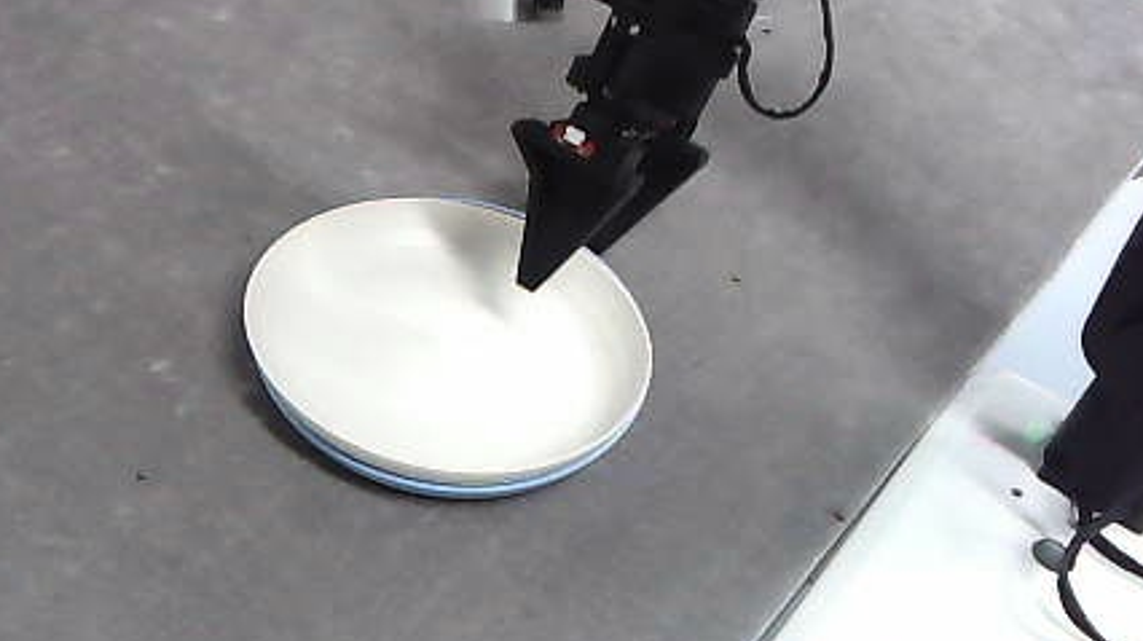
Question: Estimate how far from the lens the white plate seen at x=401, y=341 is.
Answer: It's 61.6 cm away.

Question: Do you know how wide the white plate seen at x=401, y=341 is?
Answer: 19.7 cm, roughly.

